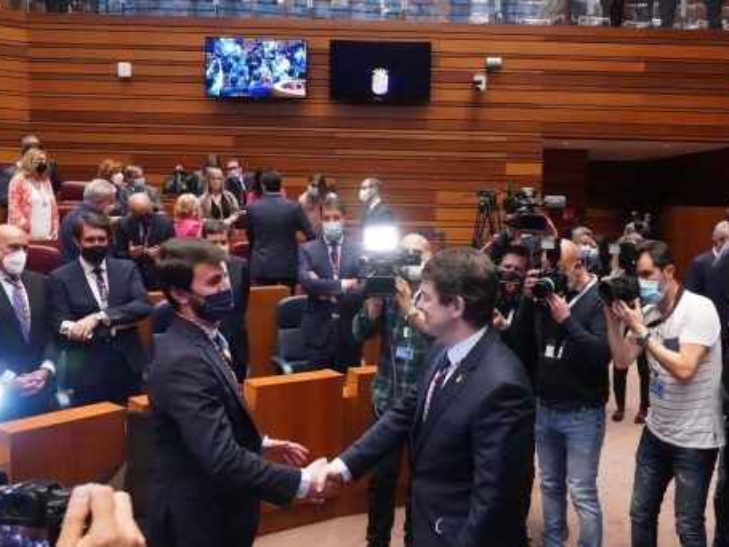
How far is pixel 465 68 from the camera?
9.84 meters

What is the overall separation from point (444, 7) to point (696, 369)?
802 cm

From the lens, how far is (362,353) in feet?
16.3

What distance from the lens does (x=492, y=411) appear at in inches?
77.6

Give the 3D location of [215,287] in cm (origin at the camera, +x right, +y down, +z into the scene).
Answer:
(-44, 4, 229)

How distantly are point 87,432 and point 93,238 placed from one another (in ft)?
3.49

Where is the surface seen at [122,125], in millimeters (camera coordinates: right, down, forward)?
(-3124, -1905, 10000)

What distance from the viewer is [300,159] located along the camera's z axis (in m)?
9.98

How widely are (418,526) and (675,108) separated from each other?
9.28 meters

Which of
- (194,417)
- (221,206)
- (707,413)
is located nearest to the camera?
(194,417)

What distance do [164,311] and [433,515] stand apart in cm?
251

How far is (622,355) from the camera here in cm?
294

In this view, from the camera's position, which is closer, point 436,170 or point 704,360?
point 704,360

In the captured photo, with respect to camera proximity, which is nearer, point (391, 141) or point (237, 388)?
point (237, 388)

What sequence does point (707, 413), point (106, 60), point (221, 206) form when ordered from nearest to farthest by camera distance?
point (707, 413)
point (221, 206)
point (106, 60)

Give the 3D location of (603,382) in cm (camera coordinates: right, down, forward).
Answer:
(97, 44, 309)

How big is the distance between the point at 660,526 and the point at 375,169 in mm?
6829

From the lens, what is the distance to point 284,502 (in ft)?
7.31

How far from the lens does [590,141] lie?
10818 mm

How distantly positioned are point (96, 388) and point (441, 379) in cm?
222

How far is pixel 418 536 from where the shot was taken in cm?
211

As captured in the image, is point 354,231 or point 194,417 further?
point 354,231

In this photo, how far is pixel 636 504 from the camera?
299cm
